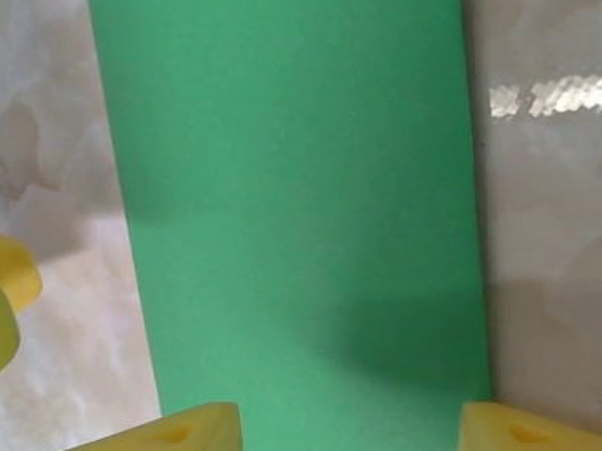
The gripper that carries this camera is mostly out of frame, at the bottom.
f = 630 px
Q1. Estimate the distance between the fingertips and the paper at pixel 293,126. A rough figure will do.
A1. 5 cm, roughly.

